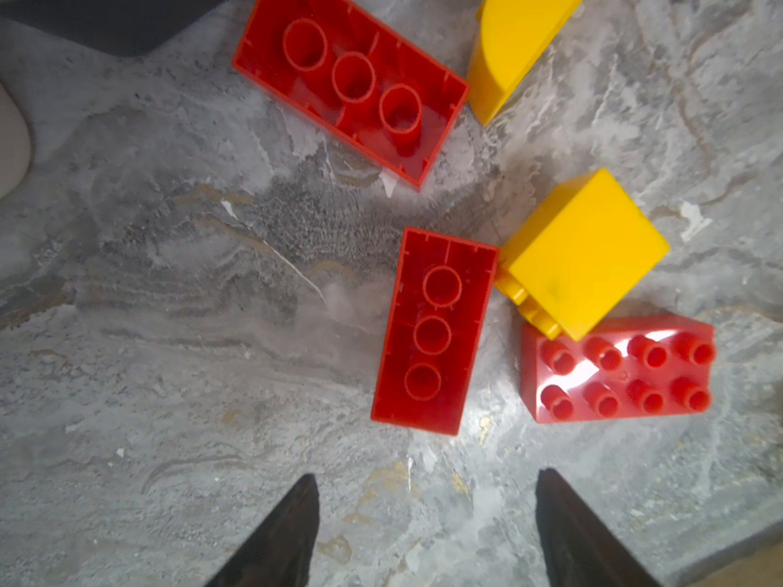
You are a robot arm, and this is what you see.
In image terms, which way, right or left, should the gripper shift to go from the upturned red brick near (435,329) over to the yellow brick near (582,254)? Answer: right
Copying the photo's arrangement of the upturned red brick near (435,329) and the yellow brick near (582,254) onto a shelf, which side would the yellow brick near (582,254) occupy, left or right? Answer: right
